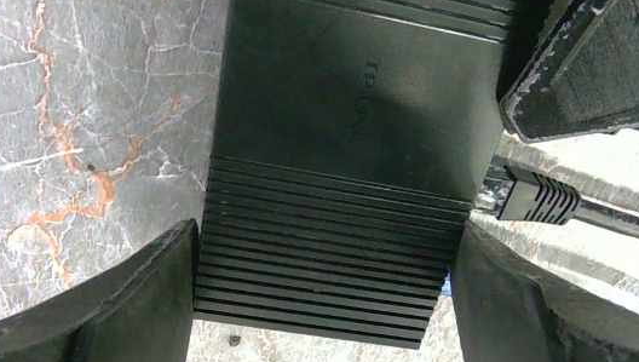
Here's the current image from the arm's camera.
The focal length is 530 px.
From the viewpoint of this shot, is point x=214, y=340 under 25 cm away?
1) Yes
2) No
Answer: 1) Yes
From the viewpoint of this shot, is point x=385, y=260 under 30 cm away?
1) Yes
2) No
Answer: 1) Yes
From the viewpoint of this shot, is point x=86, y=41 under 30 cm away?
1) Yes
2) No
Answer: 1) Yes
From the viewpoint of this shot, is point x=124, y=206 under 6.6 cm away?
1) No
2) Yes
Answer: 1) No
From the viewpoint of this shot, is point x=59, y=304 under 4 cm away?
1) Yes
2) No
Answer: 2) No
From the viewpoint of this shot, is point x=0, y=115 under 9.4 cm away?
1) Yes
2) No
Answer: 2) No
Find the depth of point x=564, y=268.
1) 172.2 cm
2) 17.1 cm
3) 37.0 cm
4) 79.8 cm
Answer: 2) 17.1 cm
